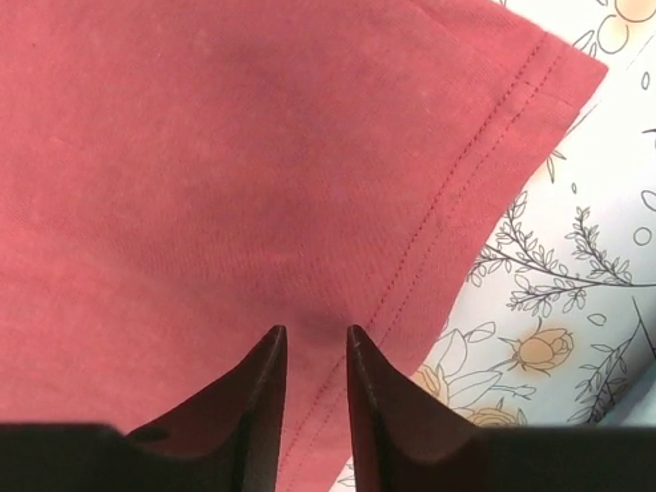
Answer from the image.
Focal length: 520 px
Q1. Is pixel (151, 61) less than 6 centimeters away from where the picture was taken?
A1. No.

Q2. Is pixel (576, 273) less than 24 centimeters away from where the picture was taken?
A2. Yes.

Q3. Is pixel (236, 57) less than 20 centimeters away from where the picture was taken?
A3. Yes.

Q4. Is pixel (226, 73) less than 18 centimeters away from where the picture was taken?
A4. Yes.

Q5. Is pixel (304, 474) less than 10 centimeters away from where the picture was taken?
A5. No.

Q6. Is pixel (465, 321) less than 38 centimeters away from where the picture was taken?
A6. Yes.

